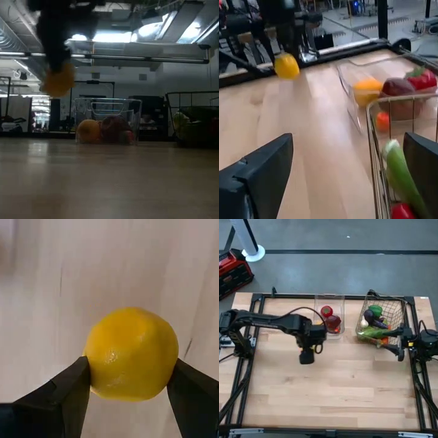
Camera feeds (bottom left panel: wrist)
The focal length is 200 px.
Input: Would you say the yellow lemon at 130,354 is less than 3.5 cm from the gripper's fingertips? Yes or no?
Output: yes
